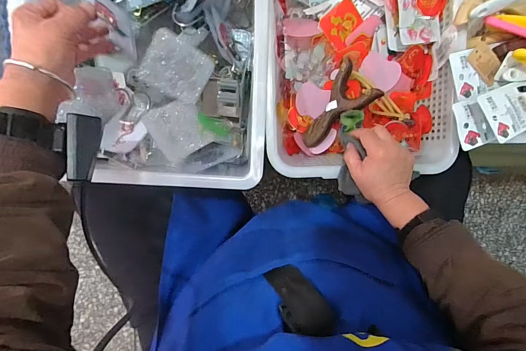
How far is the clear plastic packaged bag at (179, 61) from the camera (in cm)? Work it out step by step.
Opposite edges: (146, 51), (208, 81)
Physical span: about 9.8 cm
Span in the image = sqrt((208 - 146)^2 + (81 - 51)^2) = 69 px
Focal length: about 320 px
Depth = focal length * physical span / span in the image = 320 * 9.8 / 69 = 45.4 cm
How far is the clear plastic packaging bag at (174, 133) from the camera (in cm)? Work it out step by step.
Opposite edges: (152, 109), (182, 162)
Physical span: about 8.8 cm
Span in the image = sqrt((182 - 152)^2 + (162 - 109)^2) = 61 px
Depth = focal length * physical span / span in the image = 320 * 8.8 / 61 = 46.2 cm
